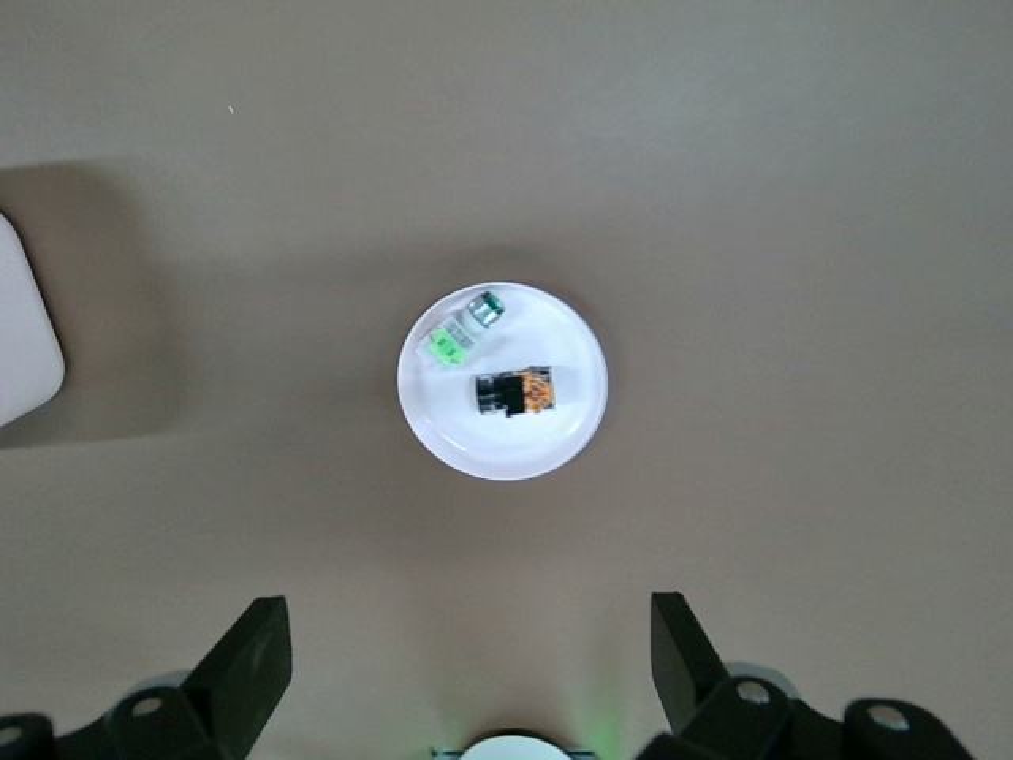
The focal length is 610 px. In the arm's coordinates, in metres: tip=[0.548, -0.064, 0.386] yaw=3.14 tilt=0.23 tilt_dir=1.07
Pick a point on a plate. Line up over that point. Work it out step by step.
Plate: pixel (540, 333)
Going straight down, the gripper lands at: (541, 312)
Offset right in the image: about -0.001 m
Offset up in the image: about -0.019 m
Image right, in the arm's axes = (cos(yaw), sin(yaw)) = (cos(3.14), sin(3.14)) = (-1.000, 0.002)
Image up, in the arm's axes = (-sin(yaw), cos(yaw)) = (-0.002, -1.000)
Move = offset right * image right + offset up * image up = -0.001 * (-1.000, 0.002) + (-0.019) * (-0.002, -1.000) = (0.001, 0.019) m
Target = tip + move = (0.548, -0.064) + (0.001, 0.019) = (0.549, -0.045) m
Distance to move = sqrt(0.001^2 + 0.019^2) = 0.019 m
Lined up before the move (within 0.02 m)? 0.019 < 0.02, so yes
